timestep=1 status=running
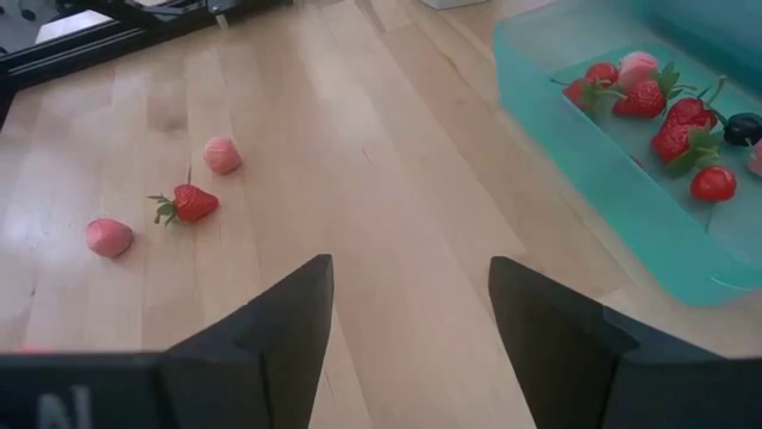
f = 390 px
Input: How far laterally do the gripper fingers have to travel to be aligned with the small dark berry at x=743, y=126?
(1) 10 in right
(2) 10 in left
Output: (1)
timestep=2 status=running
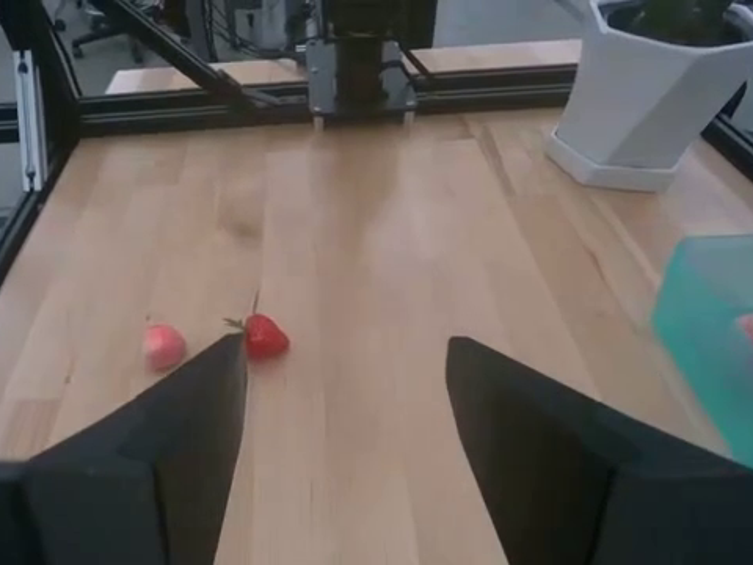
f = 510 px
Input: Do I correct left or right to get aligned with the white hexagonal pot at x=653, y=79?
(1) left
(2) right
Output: (2)
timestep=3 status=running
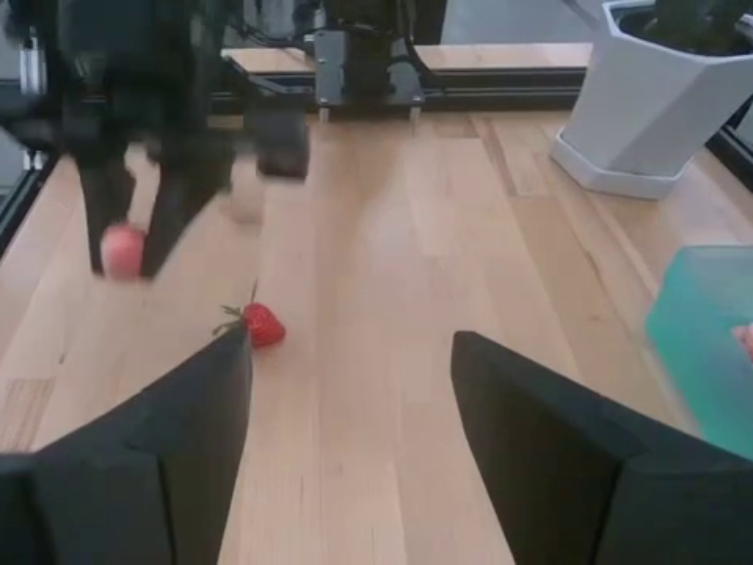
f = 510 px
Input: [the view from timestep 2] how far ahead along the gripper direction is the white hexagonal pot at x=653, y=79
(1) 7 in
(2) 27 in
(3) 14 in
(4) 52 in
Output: (3)
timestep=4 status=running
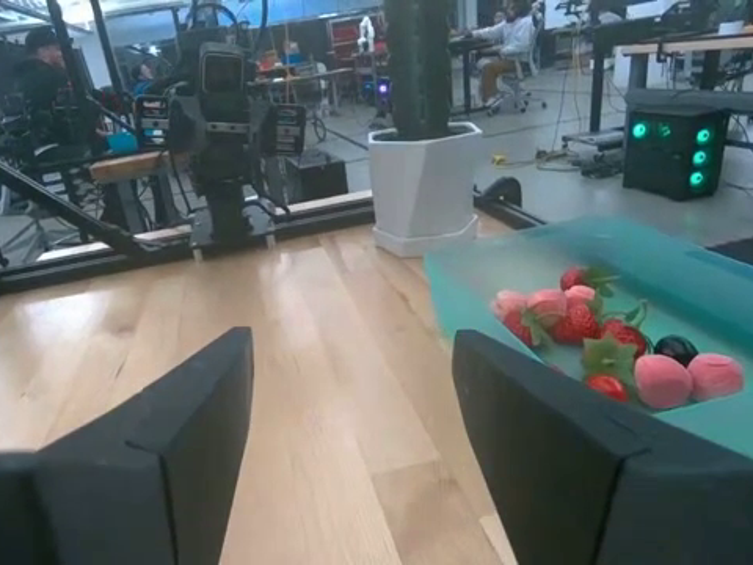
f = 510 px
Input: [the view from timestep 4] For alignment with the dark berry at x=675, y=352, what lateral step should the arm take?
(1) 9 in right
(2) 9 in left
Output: (1)
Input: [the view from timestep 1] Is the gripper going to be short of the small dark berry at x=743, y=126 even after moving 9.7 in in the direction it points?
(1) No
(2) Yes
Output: (1)
